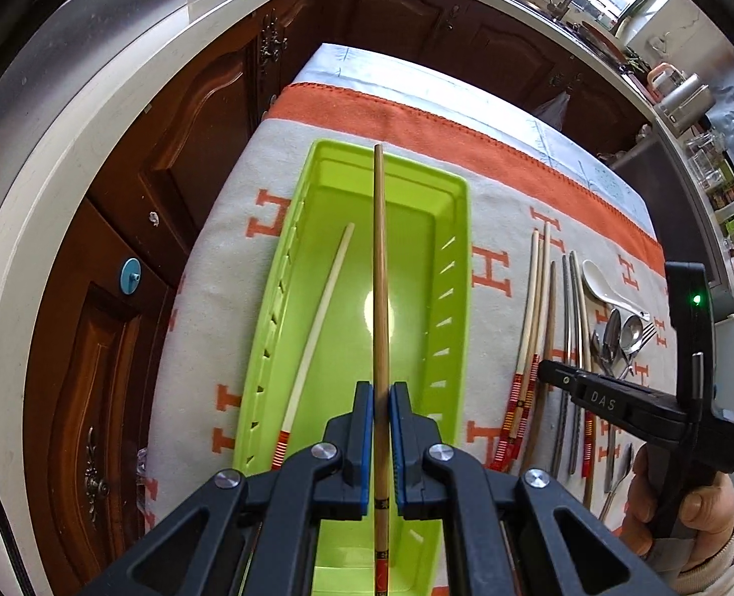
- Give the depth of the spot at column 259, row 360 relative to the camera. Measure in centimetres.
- 15.2cm
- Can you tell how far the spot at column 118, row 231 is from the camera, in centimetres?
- 21.0cm
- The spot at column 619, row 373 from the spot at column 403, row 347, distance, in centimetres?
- 26.7cm
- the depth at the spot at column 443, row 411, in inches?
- 6.7in
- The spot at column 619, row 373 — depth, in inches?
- 10.1in
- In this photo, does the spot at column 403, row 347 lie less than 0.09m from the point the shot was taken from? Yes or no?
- No
